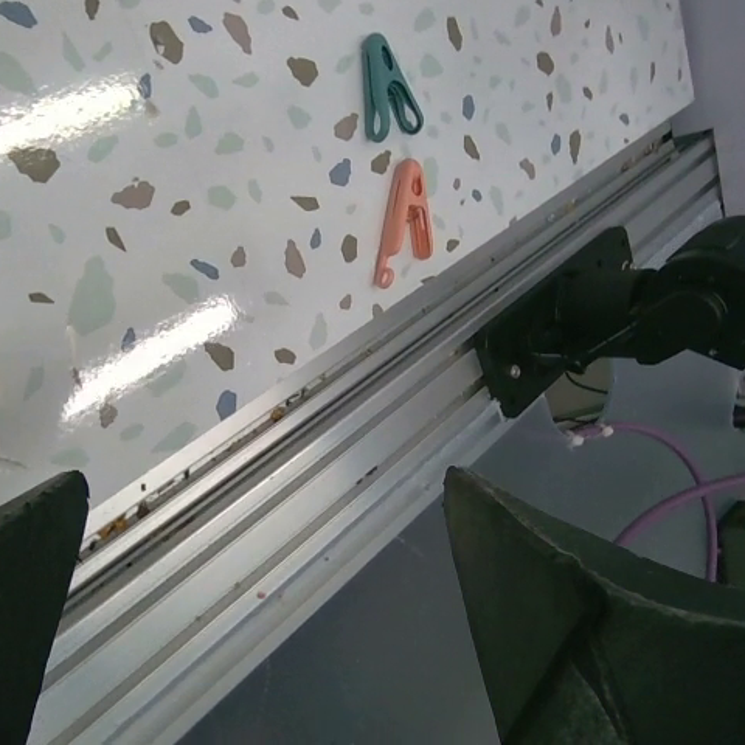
(1) Does the teal clip at pixel [388, 106] lie on the left-hand or right-hand side of the gripper?
(1) left (2) right
Solution: (2) right
(2) Still short of the teal clip at pixel [388, 106] after the jaws advance 0.3 m straight ahead?
(1) Yes (2) No
Solution: (2) No
(3) Compute the depth of the salmon clip at pixel [404, 221] in camera coordinates.
(1) 1.700 m (2) 3.717 m (3) 0.355 m (4) 0.777 m
Solution: (3) 0.355 m
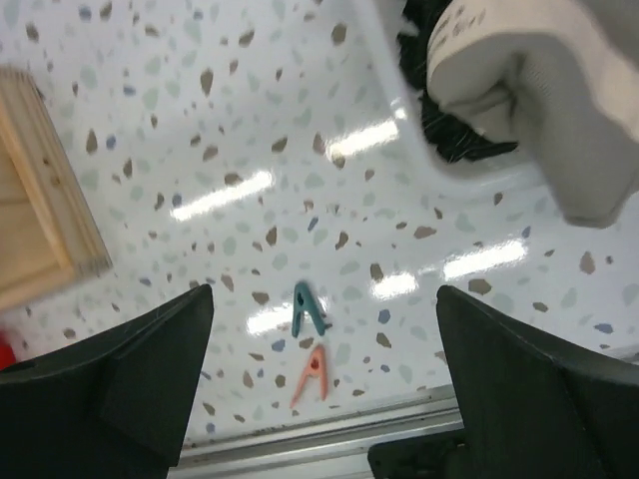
(4) Does the teal clip at pixel [308, 307] lie on the left-hand or right-hand side of the gripper?
(1) right (2) left
Solution: (2) left
(5) Still short of the salmon clip at pixel [312, 374] after the jaws advance 0.05 m straight ahead?
(1) Yes (2) No
Solution: (1) Yes
(6) Compute the depth of the teal clip at pixel [308, 307] in camera coordinates.
(1) 0.718 m (2) 0.402 m
Solution: (2) 0.402 m
